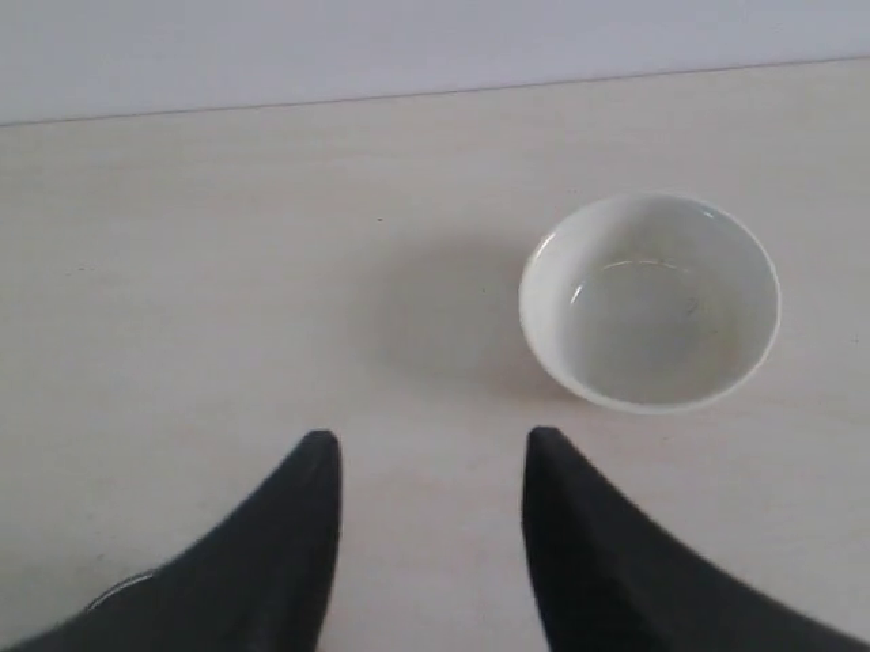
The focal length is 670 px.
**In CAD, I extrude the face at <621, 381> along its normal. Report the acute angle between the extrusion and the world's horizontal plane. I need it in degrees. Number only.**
89

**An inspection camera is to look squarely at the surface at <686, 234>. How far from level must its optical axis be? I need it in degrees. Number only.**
27

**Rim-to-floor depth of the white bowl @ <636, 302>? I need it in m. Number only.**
0.056

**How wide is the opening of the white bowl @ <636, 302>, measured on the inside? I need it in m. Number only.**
0.116

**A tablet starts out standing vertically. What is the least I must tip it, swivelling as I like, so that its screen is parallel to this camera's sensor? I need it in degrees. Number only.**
61

